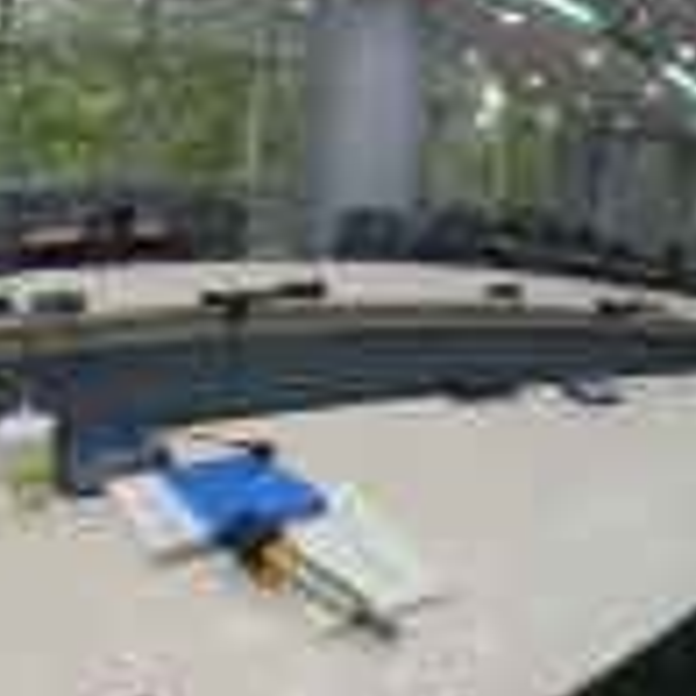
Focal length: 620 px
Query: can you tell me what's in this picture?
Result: it's a blurry view of a meeting room with big windows, dark chairs and long curved pale tables, with a microphone, a blue and white booklet, a pale sheet or booklet and a cup on the nearest one.
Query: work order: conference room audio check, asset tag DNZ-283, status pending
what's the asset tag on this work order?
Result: the asset tag is DNZ-283.
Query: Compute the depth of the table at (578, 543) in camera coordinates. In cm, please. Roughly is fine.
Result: 97
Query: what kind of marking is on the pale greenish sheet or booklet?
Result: a line of dark writing
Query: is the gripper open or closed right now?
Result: can't tell, since no gripper shows in the photo.
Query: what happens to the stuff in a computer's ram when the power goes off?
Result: it normally gets lost, because ram only holds data while it has power.
